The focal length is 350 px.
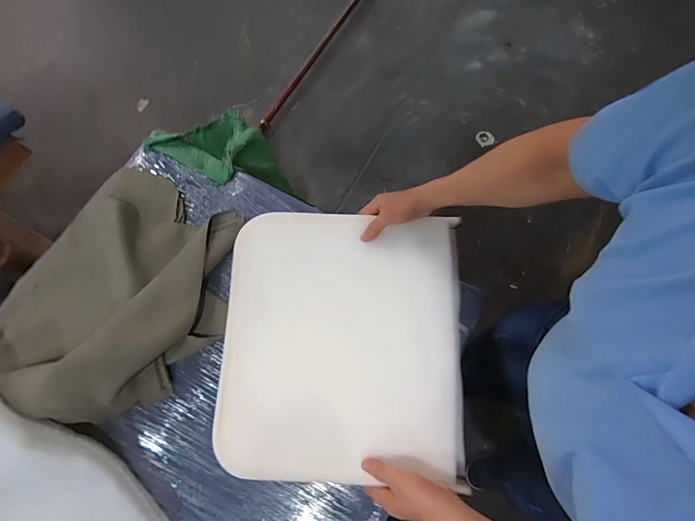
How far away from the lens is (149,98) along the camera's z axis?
188.6 centimetres

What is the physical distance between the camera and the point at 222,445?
555mm

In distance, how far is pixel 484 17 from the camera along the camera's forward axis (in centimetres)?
172.8

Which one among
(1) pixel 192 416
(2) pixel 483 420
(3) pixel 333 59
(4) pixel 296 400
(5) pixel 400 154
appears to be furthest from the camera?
(3) pixel 333 59

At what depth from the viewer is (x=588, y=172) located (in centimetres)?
33.4

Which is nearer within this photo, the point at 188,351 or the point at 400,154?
the point at 188,351

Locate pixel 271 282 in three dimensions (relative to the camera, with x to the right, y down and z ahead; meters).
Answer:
(-0.142, 0.042, 0.651)

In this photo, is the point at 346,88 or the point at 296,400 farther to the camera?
the point at 346,88

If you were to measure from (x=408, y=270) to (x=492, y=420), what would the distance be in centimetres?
88.7

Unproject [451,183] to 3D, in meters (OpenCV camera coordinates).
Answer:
(0.166, -0.122, 0.556)

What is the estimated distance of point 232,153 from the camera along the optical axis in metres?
0.851

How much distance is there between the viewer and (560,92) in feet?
5.153

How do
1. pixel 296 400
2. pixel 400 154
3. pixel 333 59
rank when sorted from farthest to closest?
pixel 333 59 > pixel 400 154 > pixel 296 400

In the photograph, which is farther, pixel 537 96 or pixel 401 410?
pixel 537 96

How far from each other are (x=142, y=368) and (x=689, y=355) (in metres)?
0.771

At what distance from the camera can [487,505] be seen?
1125mm

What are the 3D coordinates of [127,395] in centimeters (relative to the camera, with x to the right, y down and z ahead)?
(-41.6, 25.5, 66.1)

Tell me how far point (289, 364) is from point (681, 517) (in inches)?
21.14

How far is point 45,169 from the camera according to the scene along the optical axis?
1.449 meters

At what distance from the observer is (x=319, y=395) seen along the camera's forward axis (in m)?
0.633

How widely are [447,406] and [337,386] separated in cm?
20.7

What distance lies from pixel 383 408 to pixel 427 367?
11.1cm

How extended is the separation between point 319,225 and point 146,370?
447mm
